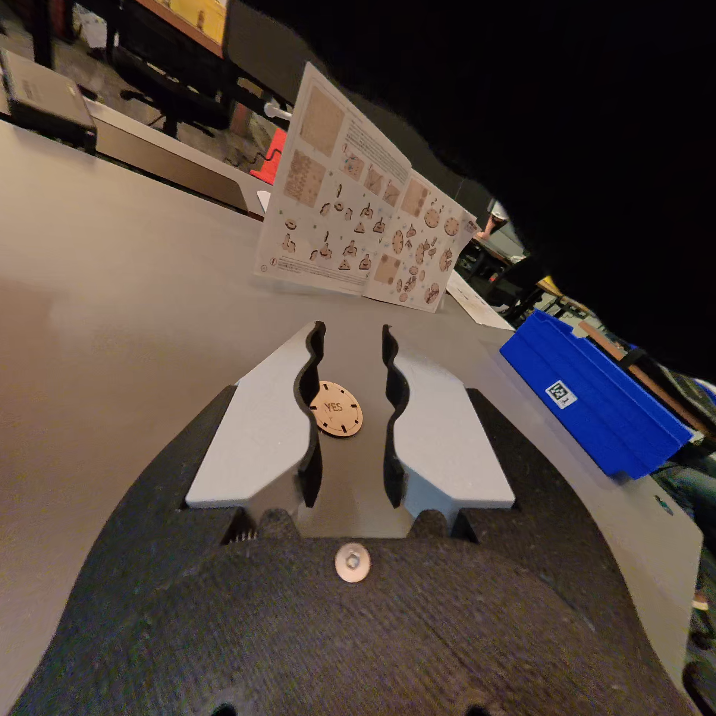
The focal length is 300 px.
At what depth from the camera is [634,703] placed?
38 mm

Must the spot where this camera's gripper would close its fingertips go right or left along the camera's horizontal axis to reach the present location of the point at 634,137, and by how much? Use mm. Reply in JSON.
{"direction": "right", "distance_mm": 56}

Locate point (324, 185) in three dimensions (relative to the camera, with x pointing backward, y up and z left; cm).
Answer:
(-29.3, 16.9, 3.3)

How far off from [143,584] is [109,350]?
17.2 centimetres

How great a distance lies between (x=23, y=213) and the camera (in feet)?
0.692

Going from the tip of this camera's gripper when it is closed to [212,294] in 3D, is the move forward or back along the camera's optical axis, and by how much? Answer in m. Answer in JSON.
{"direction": "forward", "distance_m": 0.106}

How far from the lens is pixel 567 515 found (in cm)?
6.1

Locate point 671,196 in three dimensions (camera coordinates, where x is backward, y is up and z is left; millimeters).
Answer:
(-63, 34, -66)

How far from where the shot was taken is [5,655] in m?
0.093

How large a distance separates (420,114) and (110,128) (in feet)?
1.581

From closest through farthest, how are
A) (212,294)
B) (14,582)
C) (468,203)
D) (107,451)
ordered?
1. (14,582)
2. (107,451)
3. (212,294)
4. (468,203)

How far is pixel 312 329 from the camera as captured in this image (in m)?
0.128

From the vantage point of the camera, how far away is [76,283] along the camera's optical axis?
0.195 m

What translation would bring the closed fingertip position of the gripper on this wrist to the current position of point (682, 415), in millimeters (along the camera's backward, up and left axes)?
(-1118, -258, -1375)

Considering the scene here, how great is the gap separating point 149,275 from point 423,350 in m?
0.313

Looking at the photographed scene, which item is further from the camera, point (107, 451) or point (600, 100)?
point (107, 451)

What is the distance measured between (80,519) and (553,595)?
0.165 meters

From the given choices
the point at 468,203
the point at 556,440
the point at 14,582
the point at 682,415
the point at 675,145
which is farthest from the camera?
the point at 682,415

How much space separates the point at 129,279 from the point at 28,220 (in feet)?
0.237

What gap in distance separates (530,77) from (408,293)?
0.424 metres

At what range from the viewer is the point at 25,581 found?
10.5 centimetres

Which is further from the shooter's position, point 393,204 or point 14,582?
point 393,204

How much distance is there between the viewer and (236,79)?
5.019ft

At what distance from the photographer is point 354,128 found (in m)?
0.284

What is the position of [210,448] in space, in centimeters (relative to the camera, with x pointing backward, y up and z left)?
(-7.4, -2.2, 3.6)

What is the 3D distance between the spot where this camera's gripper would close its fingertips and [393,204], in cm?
28.9
